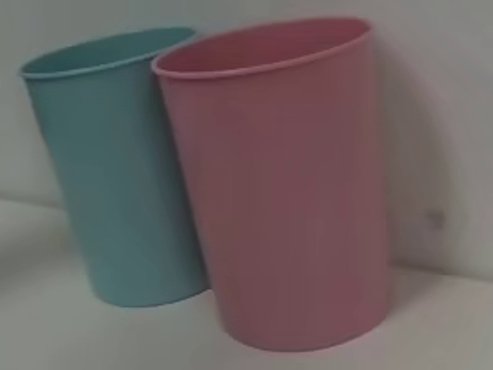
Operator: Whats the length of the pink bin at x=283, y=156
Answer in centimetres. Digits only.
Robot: 26.9
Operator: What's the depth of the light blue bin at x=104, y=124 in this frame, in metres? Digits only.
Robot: 0.565
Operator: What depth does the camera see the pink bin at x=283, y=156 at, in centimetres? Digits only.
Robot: 46.6
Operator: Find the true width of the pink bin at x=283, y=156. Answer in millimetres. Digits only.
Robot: 143
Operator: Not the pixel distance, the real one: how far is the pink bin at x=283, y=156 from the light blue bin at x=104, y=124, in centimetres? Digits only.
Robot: 17.2
